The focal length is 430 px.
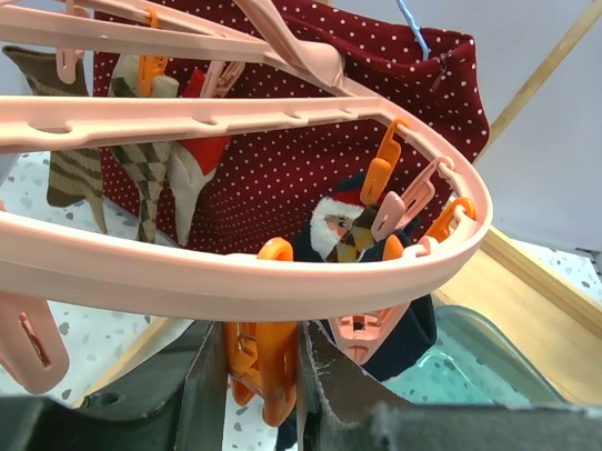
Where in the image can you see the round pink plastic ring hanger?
[180, 278]

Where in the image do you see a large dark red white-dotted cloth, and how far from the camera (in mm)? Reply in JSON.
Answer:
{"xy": [291, 163], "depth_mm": 428}

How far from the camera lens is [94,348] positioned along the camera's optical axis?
1.675ft

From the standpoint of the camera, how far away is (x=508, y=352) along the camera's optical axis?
2.085 ft

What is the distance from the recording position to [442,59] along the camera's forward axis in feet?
0.96

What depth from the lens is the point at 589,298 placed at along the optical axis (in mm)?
790

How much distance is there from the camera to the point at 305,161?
0.42 metres

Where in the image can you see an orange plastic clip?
[263, 378]

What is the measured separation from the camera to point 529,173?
82.7 cm

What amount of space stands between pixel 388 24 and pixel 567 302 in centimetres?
69.9

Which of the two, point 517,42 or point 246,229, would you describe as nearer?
point 246,229

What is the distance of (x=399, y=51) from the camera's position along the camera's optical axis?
1.054 feet

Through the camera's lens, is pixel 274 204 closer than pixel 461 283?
Yes

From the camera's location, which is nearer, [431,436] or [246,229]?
[431,436]

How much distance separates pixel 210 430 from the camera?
0.10 meters

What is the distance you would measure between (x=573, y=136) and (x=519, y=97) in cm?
28.0

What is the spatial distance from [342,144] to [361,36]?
0.324 feet

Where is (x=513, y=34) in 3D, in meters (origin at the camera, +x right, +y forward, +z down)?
(0.291, 0.608, -0.261)

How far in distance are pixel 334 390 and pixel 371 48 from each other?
304 millimetres

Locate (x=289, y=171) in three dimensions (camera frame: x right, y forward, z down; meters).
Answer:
(-0.012, 0.431, -0.053)
